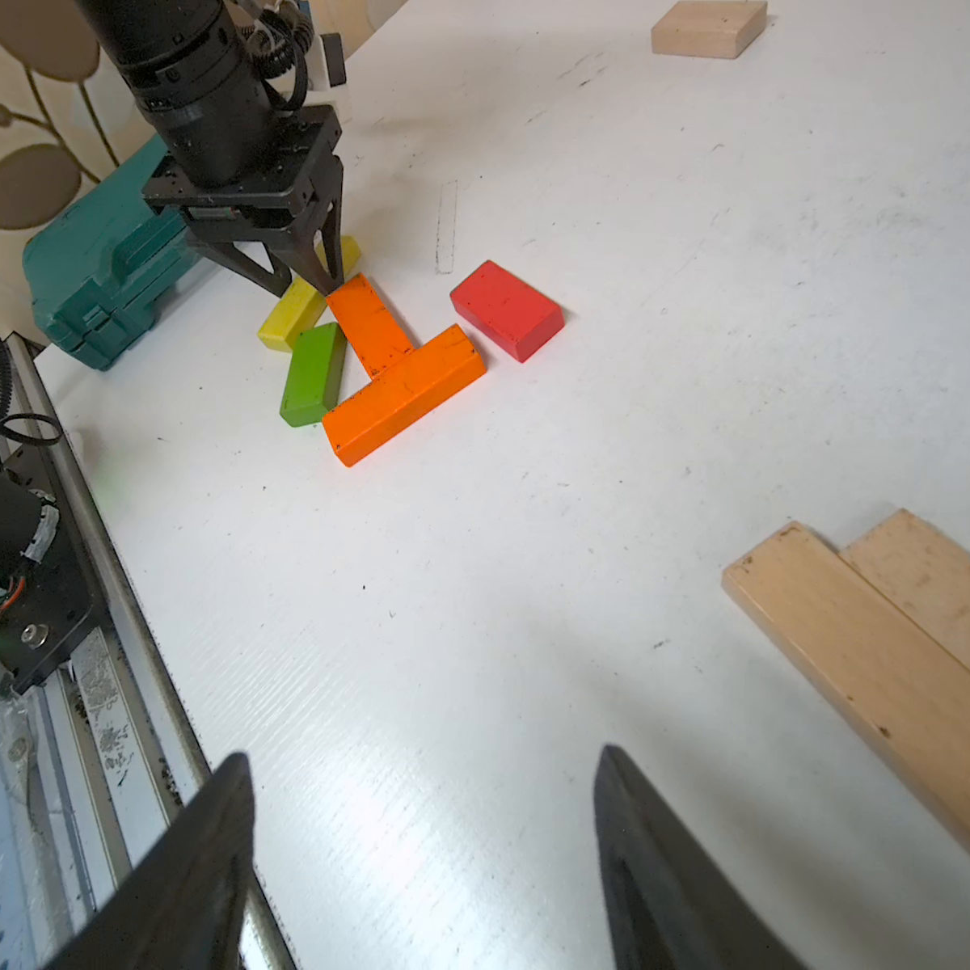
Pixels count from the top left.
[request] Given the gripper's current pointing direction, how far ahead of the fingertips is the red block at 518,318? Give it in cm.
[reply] Around 21.7 centimeters to go.
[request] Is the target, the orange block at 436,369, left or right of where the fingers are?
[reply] Right, no doubt.
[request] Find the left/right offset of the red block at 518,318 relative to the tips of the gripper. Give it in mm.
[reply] 54 millimeters right, approximately.
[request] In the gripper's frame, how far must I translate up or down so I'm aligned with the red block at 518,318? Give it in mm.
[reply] Shift 32 millimeters up.
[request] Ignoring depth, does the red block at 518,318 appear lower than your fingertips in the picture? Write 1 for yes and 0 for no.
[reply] 0.
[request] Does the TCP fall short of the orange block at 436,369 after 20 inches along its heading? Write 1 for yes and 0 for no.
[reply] 0
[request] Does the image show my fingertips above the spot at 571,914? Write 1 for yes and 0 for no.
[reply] 1.
